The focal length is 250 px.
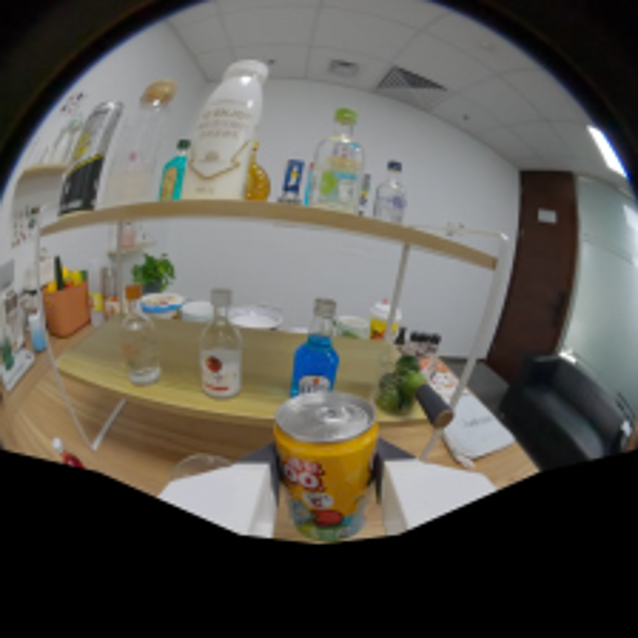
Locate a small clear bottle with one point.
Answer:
(140, 343)

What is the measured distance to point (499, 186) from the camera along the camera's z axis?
1.867 m

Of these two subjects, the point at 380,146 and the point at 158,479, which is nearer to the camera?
the point at 158,479

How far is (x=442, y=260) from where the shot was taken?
6.860ft

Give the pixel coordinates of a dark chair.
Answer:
[562,405]

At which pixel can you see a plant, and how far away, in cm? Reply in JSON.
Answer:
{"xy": [149, 272], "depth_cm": 116.0}

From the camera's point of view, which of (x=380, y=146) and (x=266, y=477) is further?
(x=380, y=146)

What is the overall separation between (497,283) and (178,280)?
218.9 centimetres

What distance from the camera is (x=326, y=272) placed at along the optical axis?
2011 mm

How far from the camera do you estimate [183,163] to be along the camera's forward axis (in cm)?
22.4

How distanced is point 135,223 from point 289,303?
1362 mm

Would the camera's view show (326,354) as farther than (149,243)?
No

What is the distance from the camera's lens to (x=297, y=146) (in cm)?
162.4

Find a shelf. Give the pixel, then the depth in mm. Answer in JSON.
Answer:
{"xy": [272, 217], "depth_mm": 146}

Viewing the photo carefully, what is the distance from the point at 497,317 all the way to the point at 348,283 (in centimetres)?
193.0

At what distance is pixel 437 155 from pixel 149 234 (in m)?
2.529

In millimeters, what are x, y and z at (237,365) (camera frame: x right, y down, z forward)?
(-72, 40, 209)

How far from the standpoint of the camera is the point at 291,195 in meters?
1.758

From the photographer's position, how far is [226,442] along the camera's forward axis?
0.335 metres

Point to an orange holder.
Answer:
(64, 306)

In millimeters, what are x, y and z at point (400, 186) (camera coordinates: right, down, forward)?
(99, -165, 262)

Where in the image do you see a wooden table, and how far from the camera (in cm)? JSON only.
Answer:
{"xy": [149, 431], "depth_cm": 30.4}

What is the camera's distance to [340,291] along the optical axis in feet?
6.837
